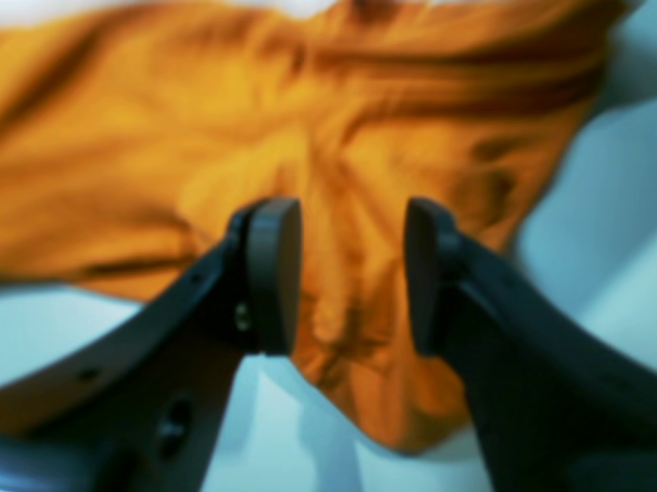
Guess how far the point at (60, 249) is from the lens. Looks like 22.4 cm.
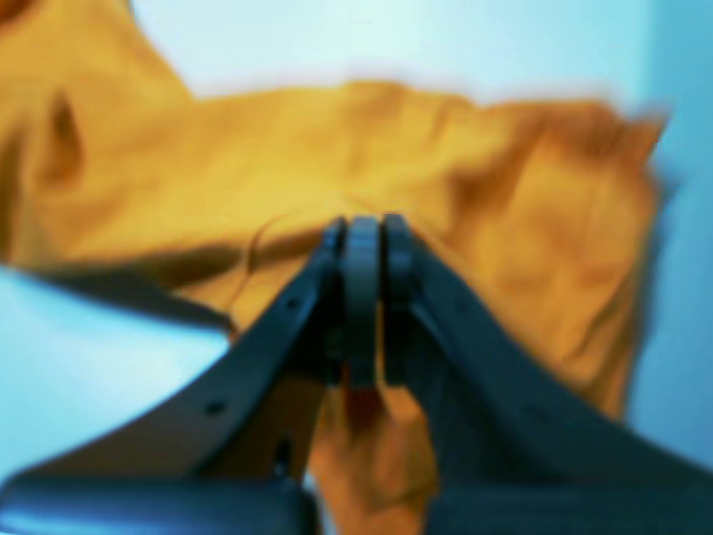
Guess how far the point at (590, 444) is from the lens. Looks like 4.9 cm.
